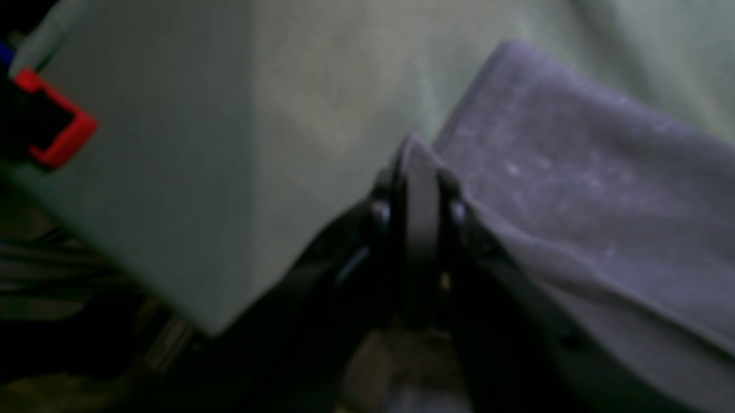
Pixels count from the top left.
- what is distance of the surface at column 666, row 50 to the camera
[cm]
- 15.8 centimeters.
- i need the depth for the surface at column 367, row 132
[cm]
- 17.4 centimeters.
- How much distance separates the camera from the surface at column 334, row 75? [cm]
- 18.5 centimeters.
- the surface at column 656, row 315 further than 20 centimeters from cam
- No.
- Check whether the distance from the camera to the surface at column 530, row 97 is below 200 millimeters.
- Yes.
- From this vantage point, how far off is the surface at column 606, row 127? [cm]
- 14.6 centimeters.
